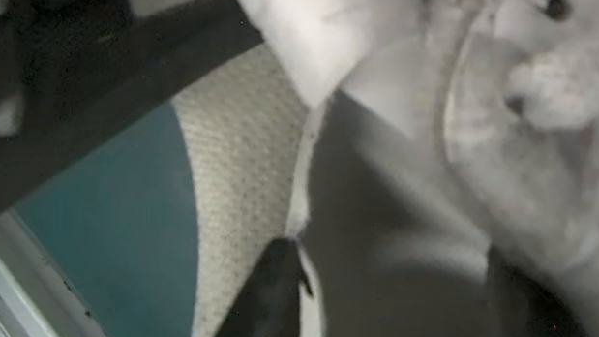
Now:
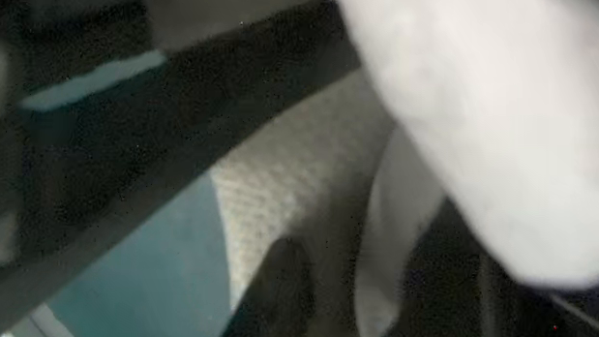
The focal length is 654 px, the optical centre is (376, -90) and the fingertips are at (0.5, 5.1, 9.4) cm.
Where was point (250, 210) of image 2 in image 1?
[207, 149]
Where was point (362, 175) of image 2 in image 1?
[294, 127]
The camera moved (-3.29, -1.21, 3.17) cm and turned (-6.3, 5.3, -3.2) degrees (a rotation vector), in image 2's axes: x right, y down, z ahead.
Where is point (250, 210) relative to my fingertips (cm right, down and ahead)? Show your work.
Same point in image 1: (207, 149)
Lens distortion: small
Without the rotation = (207, 149) rotated by (6.3, -5.3, 3.2) degrees = (136, 65)
Shift in y = 65 - 210 = -145 px
Pixels from centre = 65 - (-90) = 155 px
Depth = (focal length * move down - pixels from centre * move ahead) / shift = (654 * (-1.21) - 155 * 3.17) / (-145) = (-791.34 - 491.35) / (-145) = -1282.69 / (-145) = 8.8 cm
Right of the camera: about -1.7 cm
Down from the camera: about 3.8 cm
Offset = (right, down, depth) - fingertips = (-1.7, 3.8, 8.8) - (0.5, 5.1, 9.4) = (-2.2, -1.3, -0.6) cm
Between the fingers? maybe
